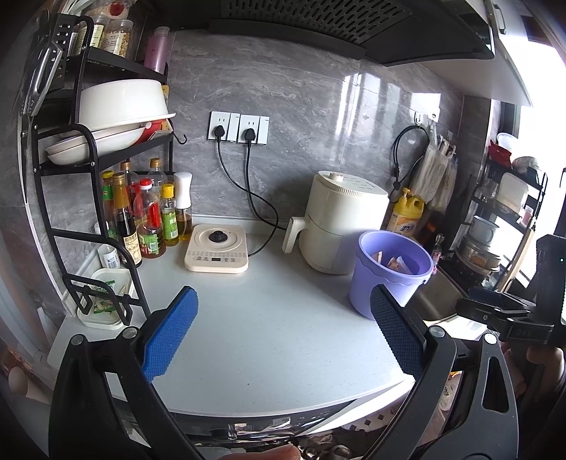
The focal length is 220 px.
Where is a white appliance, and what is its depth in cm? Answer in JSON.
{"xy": [217, 248], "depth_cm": 59.2}
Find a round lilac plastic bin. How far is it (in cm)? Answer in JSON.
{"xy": [370, 274], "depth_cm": 41.9}
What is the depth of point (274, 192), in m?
0.710
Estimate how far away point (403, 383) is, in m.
0.341
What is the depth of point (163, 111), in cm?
28.9
